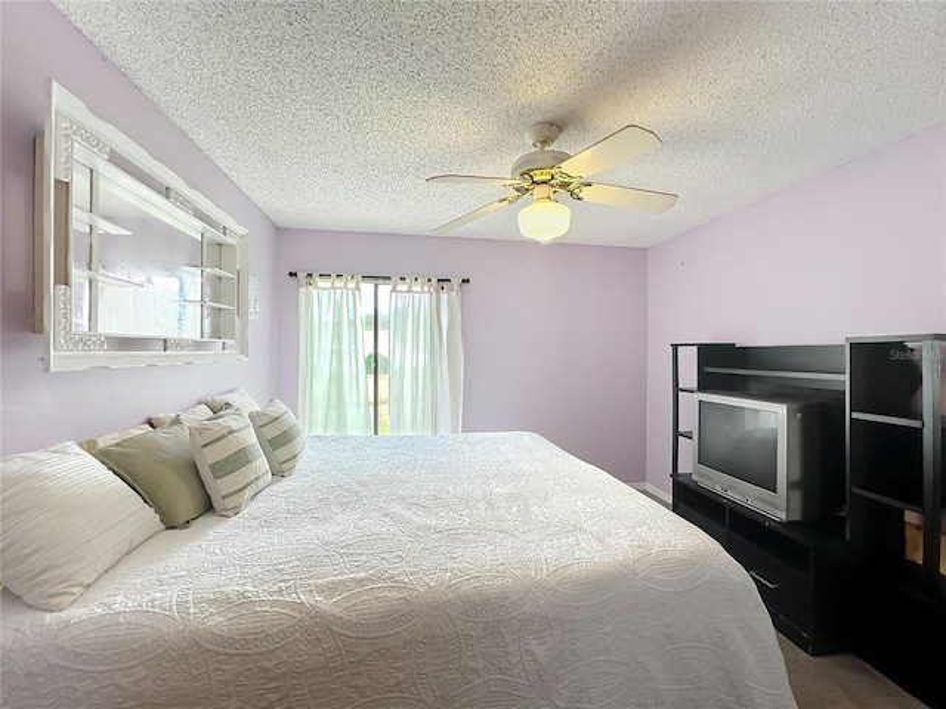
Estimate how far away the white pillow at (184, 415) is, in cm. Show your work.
Edges: (148, 424), (210, 409)
True size ≈ 29.6 cm
Size in the image = √((210 − 148)² + (424 − 409)²) = 64 px
Focal length ≈ 410 px
Depth = focal length × true size / size in the image = 410 × 29.6 / 64 = 189.6 cm
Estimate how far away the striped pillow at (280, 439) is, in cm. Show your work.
Edges: (267, 403), (294, 470)
True size ≈ 36.1 cm
Size in the image = √((294 − 267)² + (470 − 403)²) = 72 px
Depth = focal length × true size / size in the image = 410 × 36.1 / 72 = 205.6 cm
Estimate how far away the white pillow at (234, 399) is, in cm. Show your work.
Edges: (204, 402), (258, 408)
True size ≈ 31.8 cm
Size in the image = √((258 − 204)² + (408 − 402)²) = 54 px
Depth = focal length × true size / size in the image = 410 × 31.8 / 54 = 241.4 cm
